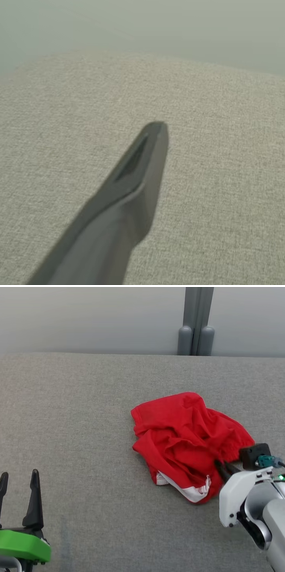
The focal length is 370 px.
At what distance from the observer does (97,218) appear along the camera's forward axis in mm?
78

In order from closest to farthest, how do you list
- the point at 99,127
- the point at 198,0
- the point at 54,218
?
the point at 54,218 < the point at 99,127 < the point at 198,0

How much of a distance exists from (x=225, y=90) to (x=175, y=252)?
217 mm

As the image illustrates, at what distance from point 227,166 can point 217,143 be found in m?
0.031

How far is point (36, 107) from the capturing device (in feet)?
1.229

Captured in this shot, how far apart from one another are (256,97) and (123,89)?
143mm

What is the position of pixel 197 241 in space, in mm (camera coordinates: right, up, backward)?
(36, -63, -237)

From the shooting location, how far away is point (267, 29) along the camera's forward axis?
27.32 inches

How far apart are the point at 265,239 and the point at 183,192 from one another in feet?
0.220

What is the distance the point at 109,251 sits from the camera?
7.4cm

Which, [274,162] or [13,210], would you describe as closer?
[13,210]

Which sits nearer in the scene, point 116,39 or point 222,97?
point 222,97

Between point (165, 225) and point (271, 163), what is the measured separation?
104 millimetres

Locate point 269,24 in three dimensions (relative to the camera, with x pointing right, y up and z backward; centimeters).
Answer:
(25.3, 23.7, -68.7)

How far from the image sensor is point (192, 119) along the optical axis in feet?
1.134

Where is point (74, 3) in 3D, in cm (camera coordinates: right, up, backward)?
(-14.0, 29.1, -79.5)

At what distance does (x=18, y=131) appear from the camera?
344 mm

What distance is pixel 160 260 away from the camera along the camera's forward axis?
0.228 meters

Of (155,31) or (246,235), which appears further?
(155,31)

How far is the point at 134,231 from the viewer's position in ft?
0.274

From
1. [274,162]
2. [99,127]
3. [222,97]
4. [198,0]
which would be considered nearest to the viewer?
[274,162]

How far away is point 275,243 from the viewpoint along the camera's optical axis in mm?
231

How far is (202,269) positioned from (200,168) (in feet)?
0.287
